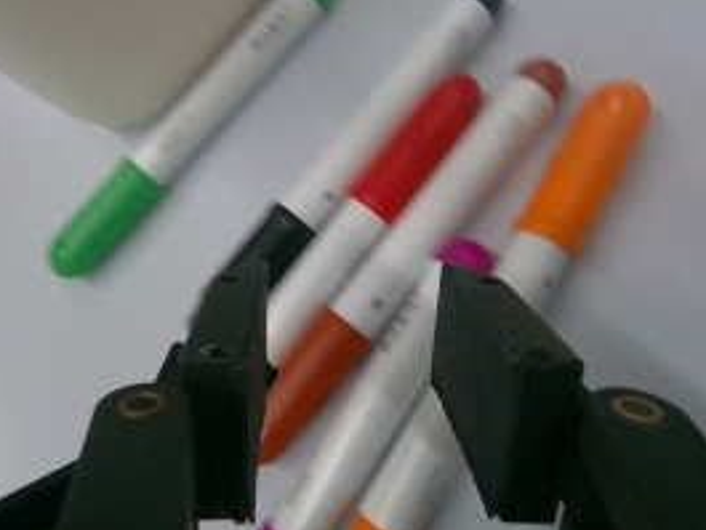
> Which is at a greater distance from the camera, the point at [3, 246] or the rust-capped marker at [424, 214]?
It's the point at [3, 246].
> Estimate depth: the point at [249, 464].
The depth is 7.6 centimeters.
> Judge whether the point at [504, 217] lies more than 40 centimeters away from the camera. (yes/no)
No.
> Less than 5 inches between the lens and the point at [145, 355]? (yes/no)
No.
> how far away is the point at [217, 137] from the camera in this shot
Approximately 20.2 centimeters.
